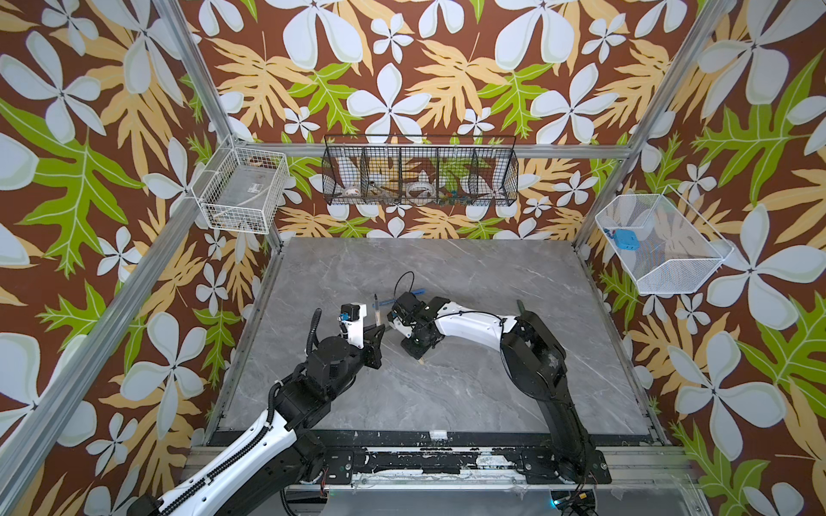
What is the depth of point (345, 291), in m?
1.095
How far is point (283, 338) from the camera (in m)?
0.983
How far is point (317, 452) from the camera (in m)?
0.657
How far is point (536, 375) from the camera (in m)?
0.536
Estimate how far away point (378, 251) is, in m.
1.214
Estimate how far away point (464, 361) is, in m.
0.926
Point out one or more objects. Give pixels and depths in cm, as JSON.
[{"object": "black base rail", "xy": [351, 457], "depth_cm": 76.6}, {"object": "blue object in basket", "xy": [627, 239], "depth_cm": 86.9}, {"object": "white mesh basket", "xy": [642, 229], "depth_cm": 90.3}]
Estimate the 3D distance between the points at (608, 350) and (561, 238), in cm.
48.8
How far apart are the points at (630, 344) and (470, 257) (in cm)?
57.8
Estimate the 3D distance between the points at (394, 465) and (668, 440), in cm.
72.8
